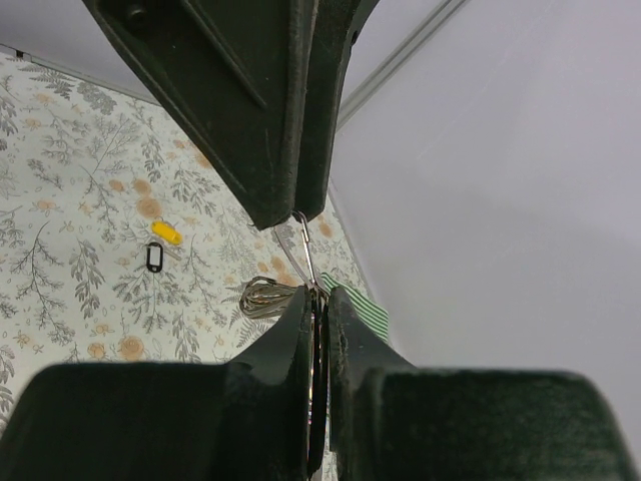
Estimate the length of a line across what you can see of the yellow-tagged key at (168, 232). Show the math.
Actual size ~ 4.9 cm
Opposite edges: (152, 222), (180, 241)
Size in the image = sqrt((180 - 152)**2 + (241 - 222)**2) = 34 px
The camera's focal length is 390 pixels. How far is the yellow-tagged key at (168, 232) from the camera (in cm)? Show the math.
Depth = focal length * actual size / size in the image = 390 * 4.9 / 34 = 56.2 cm
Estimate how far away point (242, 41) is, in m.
0.114
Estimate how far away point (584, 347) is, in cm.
61.9
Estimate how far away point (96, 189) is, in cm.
54.9
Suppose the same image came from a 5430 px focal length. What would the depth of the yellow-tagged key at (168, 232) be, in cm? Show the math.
Depth = focal length * actual size / size in the image = 5430 * 4.9 / 34 = 782.6 cm
